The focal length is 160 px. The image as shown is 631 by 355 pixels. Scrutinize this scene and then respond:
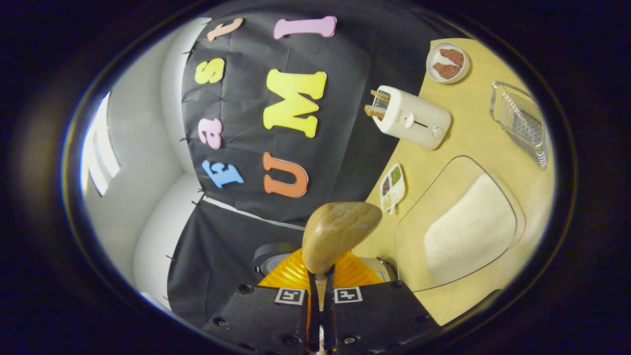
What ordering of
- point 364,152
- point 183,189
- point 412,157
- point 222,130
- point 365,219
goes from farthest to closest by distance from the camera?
point 183,189 > point 222,130 > point 364,152 > point 412,157 > point 365,219

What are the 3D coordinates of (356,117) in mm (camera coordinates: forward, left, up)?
(628, -173, 317)

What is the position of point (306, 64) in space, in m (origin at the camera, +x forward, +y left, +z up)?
(0.502, 0.045, 0.568)

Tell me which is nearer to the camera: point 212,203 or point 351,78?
point 351,78

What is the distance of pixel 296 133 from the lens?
2.486 feet

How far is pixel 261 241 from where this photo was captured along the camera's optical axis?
42.09 inches

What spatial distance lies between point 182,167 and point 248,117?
1.159 meters

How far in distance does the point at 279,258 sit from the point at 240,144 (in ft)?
2.584

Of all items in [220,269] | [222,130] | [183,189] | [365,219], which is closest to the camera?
[365,219]

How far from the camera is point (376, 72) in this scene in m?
0.457

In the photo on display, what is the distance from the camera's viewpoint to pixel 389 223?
1.765 ft

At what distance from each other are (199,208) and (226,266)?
0.629 meters

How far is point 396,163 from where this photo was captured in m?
0.582

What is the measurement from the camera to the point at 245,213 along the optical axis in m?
1.187

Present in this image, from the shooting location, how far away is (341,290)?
64mm

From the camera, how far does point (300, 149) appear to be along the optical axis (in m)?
0.805

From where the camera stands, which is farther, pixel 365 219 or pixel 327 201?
pixel 327 201

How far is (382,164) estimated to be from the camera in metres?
0.738

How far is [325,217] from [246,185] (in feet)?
3.572

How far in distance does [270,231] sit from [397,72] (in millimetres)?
1335

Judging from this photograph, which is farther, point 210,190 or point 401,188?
point 210,190

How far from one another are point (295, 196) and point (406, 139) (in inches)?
31.54

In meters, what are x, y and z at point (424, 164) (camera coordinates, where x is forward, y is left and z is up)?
(0.400, -0.328, 0.055)
